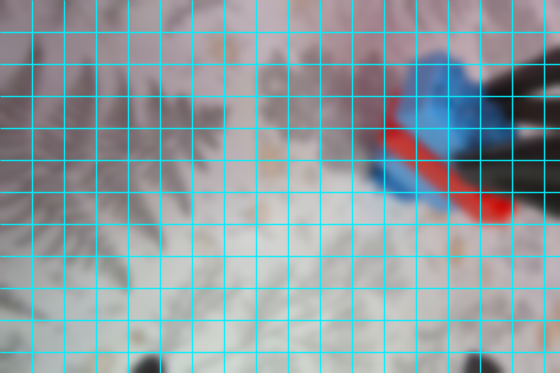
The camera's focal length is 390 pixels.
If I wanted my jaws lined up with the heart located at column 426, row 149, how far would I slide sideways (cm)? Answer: Right 5.1 cm.
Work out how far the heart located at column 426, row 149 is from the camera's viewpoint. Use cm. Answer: 19.0 cm.
